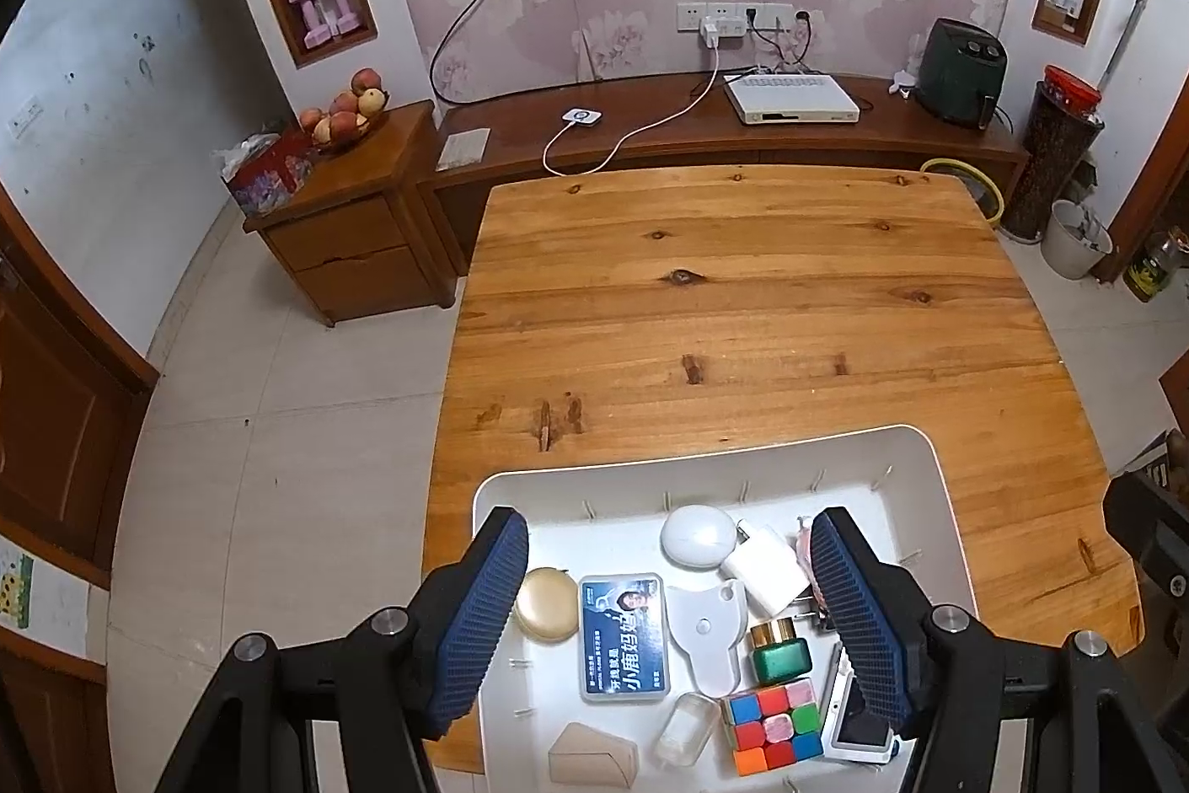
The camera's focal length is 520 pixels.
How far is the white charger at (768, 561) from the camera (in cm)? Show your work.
Physical size ≈ 4.3 cm
Edge pixels: (743, 586), (788, 543)
Size in pixels = √((788 - 743)² + (586 - 543)²) = 62 px
Distance = focal length · physical size / size in pixels = 520 · 4.3 / 62 = 36.1 cm
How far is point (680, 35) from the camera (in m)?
1.227
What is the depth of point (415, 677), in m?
0.065
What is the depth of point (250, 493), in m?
1.066
